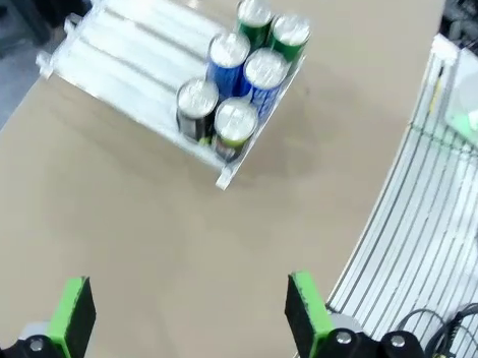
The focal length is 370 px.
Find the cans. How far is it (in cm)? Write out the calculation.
Location: (235, 73)
Endpoints: (207, 60), (242, 69)
Size in pixels = √((242 − 207)² + (69 − 60)²) = 36 px
Real size ≈ 4.4 cm
Distance = focal length × real size ÷ size in pixels = 370 × 4.4 ÷ 36 = 45.2 cm
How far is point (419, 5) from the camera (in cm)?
62.2
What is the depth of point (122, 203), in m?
0.544
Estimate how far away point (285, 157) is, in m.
0.554
